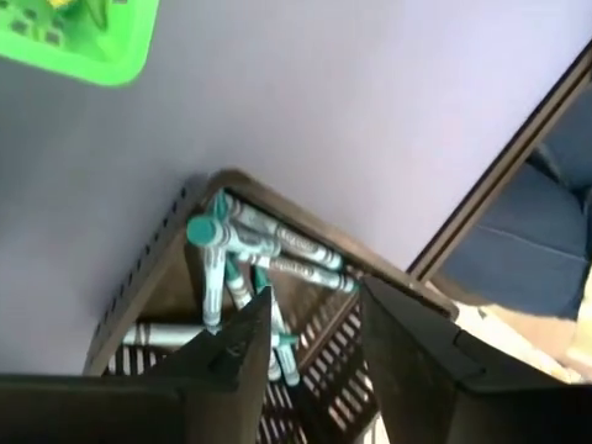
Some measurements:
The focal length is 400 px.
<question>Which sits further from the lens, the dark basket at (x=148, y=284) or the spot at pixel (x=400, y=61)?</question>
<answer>the spot at pixel (x=400, y=61)</answer>
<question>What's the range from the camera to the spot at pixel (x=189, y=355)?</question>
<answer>2.4 in</answer>
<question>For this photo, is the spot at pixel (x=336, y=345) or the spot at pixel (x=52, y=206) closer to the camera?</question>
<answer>the spot at pixel (x=52, y=206)</answer>
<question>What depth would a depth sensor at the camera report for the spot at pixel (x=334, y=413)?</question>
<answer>8.9 in</answer>
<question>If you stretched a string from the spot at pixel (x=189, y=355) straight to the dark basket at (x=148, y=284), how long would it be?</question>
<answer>2.6 in</answer>
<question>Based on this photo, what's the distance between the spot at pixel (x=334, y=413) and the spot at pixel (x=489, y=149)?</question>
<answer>7.2 in</answer>
